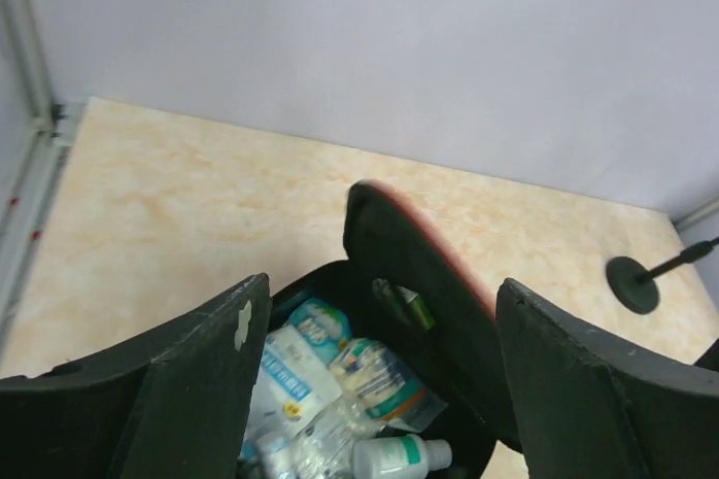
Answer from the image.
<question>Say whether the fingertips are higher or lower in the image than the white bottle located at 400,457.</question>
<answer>Higher.</answer>
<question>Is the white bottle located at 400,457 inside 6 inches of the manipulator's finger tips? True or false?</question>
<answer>False.</answer>
